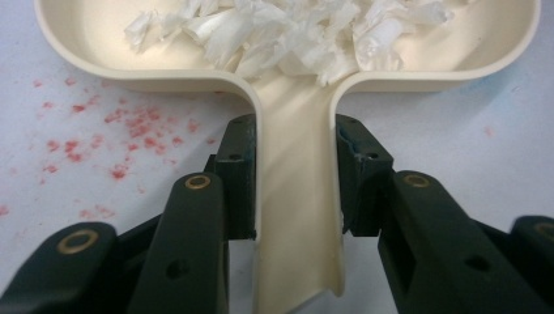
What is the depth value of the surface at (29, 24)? Around 115 mm
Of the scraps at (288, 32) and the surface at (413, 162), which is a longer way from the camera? The surface at (413, 162)
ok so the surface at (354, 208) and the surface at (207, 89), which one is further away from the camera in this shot The surface at (207, 89)
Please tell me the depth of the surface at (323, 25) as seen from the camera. Around 96 mm
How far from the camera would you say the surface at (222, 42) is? Around 99 mm
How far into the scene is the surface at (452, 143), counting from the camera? Around 116 mm
